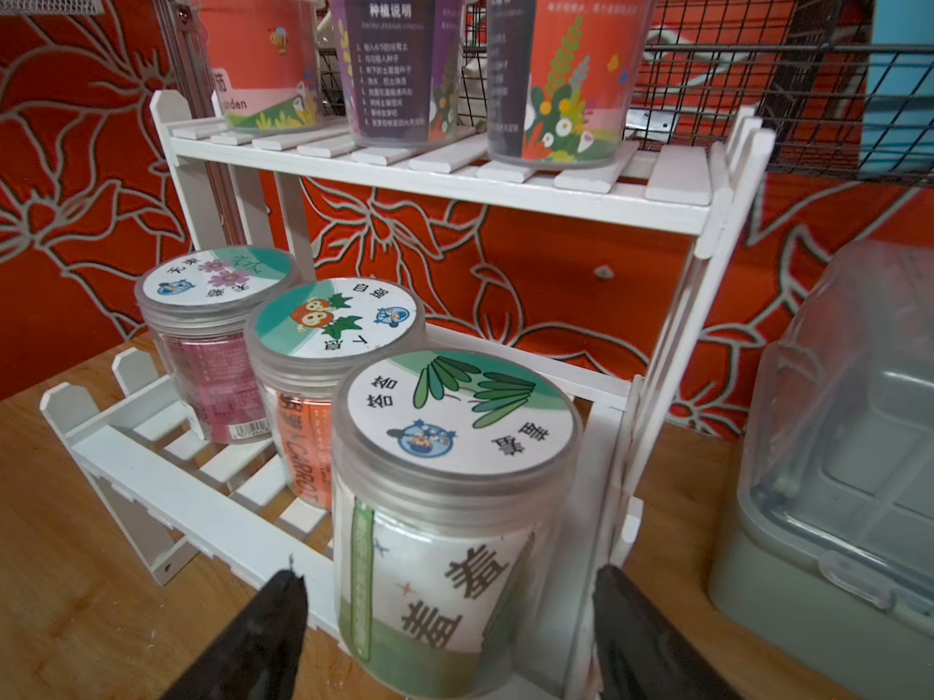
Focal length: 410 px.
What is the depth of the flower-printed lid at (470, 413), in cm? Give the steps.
Actual size ≈ 7.3 cm
Edges: (347, 406), (575, 419)
Size in the image = √((575 - 347)² + (419 - 406)²) = 228 px
Depth = focal length · actual size / size in the image = 410 · 7.3 / 228 = 13.1 cm
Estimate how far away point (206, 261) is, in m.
0.245
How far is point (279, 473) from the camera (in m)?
0.230
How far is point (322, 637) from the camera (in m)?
0.285
